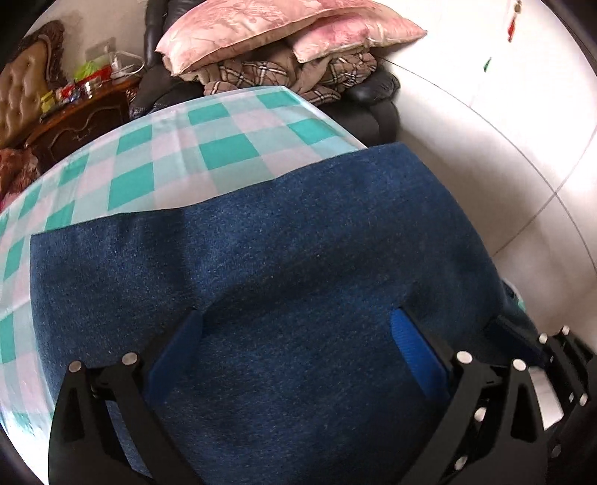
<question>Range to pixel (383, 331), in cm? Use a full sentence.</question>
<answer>Along the camera's viewing axis, pixel (383, 331) is 10.2 centimetres out.</answer>
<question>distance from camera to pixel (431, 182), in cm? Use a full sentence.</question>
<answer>Measured from the camera, pixel (431, 182) is 14.2 centimetres away.</answer>
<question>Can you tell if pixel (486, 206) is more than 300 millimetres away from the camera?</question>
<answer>yes</answer>
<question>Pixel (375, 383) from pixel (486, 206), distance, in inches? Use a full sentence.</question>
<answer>The 3D distance between pixel (375, 383) and pixel (486, 206) comes to 31.7 inches.</answer>
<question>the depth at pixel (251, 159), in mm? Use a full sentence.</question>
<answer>Along the camera's viewing axis, pixel (251, 159) is 210 millimetres out.</answer>
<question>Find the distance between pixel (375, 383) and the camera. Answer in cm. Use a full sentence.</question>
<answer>Measured from the camera, pixel (375, 383) is 8.9 centimetres away.</answer>
